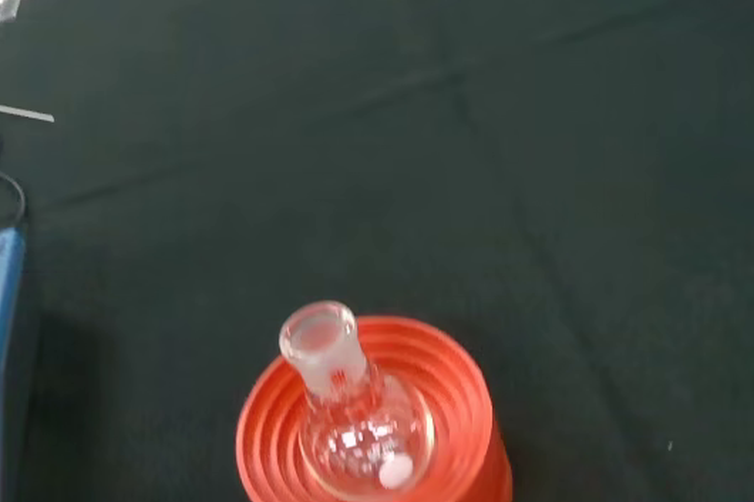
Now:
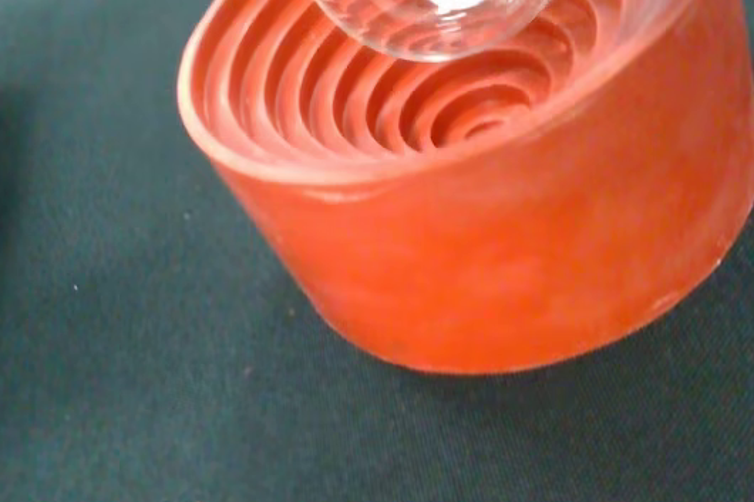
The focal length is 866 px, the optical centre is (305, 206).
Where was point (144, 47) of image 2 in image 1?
[176, 317]
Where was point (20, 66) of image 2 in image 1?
[83, 305]
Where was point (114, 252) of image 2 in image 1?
[166, 486]
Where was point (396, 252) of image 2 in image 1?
out of view
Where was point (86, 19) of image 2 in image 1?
[130, 274]
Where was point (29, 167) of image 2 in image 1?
[100, 401]
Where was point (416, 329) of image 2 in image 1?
out of view
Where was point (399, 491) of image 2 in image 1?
out of view
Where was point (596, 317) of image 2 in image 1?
out of view
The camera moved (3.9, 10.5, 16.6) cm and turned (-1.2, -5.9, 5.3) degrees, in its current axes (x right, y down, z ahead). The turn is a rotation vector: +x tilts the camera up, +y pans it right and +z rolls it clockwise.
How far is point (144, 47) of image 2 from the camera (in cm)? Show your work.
Same point in image 1: (176, 317)
Lens distortion: small
With the camera's turn undone = (176, 317) rotated by (1.2, 5.9, -5.3) degrees = (276, 305)
Disparity in y = 305 - 47 = 258 px
Pixels from centre = 305 - 206 = 99 px
Depth = (focal length · move down - pixels from centre · move ahead) / disparity = (866 · 10.5 - 99 · 16.6) / 258 = (9093 - 1643.4) / 258 = 7449.6 / 258 = 28.9 cm
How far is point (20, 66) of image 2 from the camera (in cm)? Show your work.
Same point in image 1: (83, 305)
Lens distortion: small
With the camera's turn undone = (83, 305) rotated by (1.2, 5.9, -5.3) degrees = (185, 300)
Disparity in y = 300 - 66 = 234 px
Pixels from centre = 300 - 206 = 94 px
Depth = (focal length · move down - pixels from centre · move ahead) / disparity = (866 · 10.5 - 94 · 16.6) / 234 = (9093 - 1560.4) / 234 = 7532.6 / 234 = 32.2 cm
